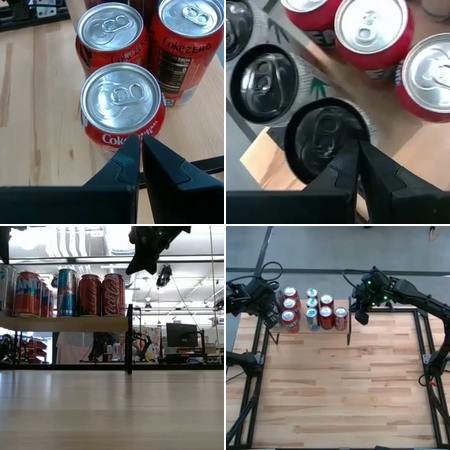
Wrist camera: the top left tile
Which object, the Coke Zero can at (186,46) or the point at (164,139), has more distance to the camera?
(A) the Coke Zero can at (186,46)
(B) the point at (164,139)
B
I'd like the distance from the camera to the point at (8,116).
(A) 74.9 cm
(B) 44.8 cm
B
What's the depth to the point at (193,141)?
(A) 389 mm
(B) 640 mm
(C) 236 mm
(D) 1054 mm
C
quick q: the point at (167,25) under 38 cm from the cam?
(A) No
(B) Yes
B
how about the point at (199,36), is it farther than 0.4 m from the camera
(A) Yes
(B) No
B
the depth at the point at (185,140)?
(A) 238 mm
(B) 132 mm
A
